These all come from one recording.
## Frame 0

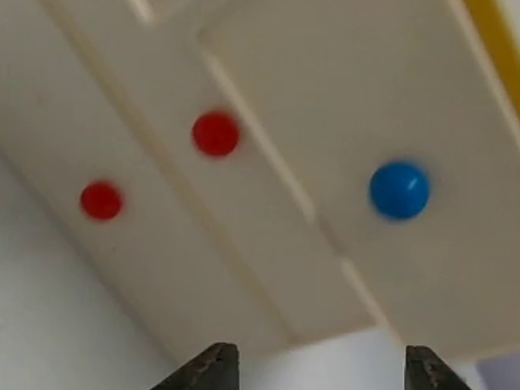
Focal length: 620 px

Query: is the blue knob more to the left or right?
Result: right
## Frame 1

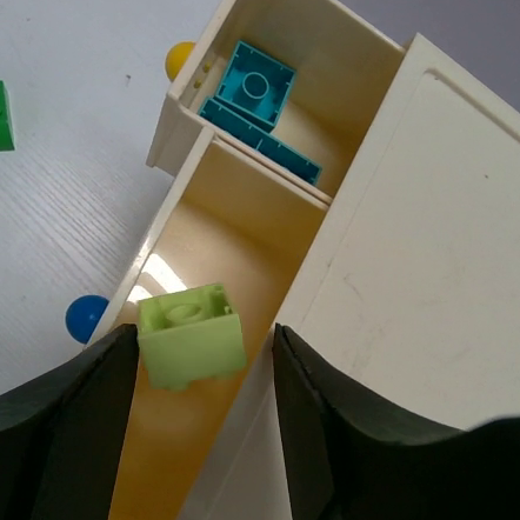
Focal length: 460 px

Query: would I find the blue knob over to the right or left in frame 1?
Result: left
